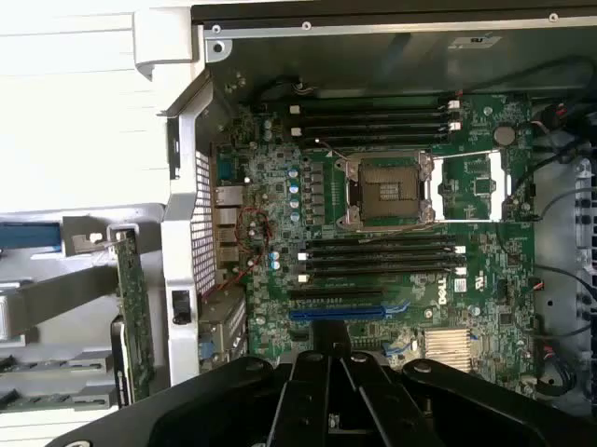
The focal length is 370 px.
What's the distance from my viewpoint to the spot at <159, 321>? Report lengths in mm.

377 millimetres.

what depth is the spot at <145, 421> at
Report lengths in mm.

78 millimetres.

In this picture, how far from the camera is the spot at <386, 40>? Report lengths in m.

0.219 metres.

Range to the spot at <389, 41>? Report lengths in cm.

22.8 centimetres.

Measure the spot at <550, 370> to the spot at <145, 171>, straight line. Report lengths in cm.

46.0 centimetres.

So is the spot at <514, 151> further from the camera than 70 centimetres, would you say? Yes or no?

No.

